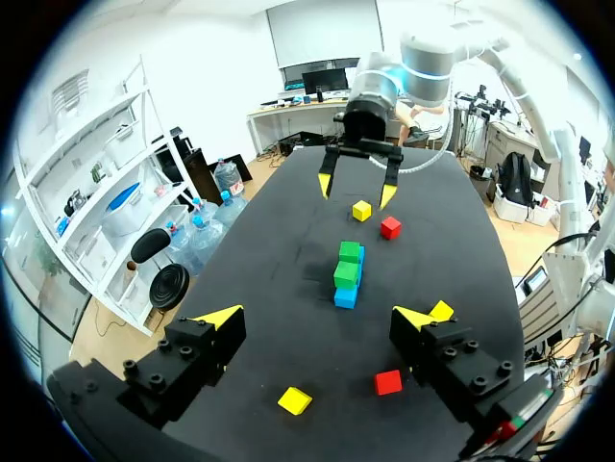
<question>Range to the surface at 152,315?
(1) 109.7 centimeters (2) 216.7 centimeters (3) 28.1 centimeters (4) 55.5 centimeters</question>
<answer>(1) 109.7 centimeters</answer>
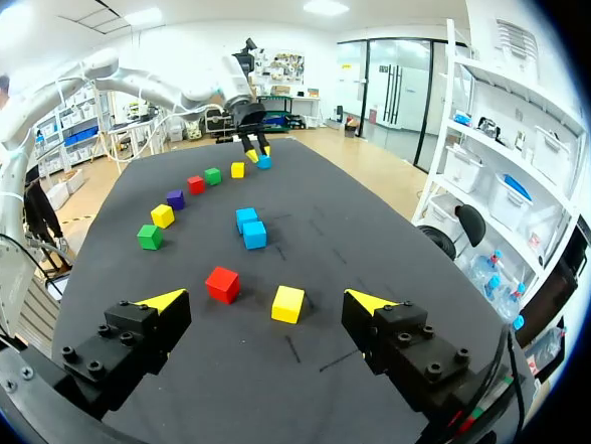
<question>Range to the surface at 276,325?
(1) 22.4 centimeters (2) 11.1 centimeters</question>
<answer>(1) 22.4 centimeters</answer>
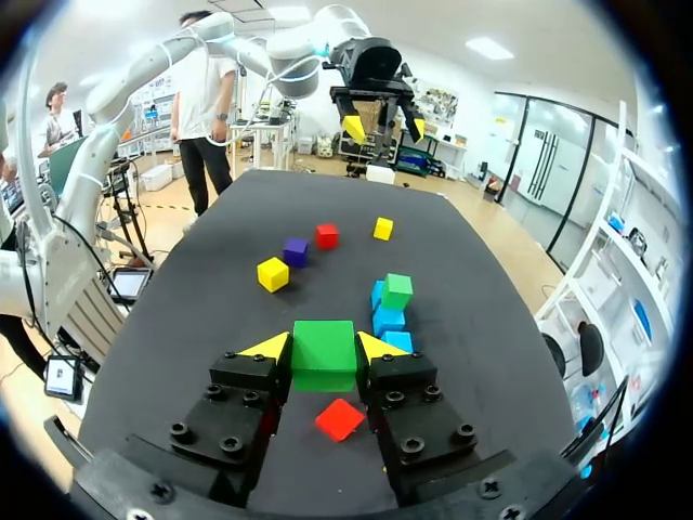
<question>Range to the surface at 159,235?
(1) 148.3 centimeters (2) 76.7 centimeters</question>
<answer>(1) 148.3 centimeters</answer>
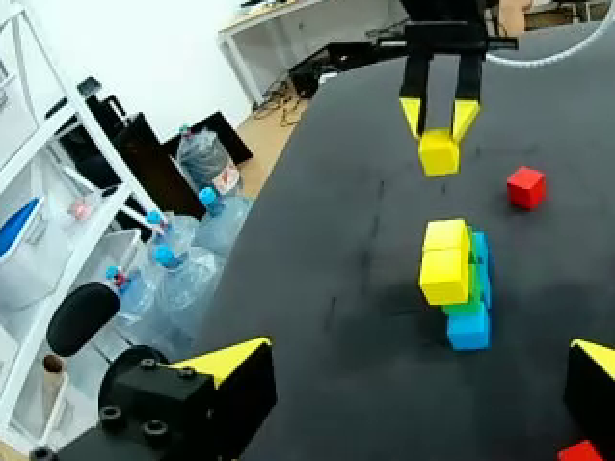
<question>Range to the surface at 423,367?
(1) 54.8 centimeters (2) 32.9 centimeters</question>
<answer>(2) 32.9 centimeters</answer>
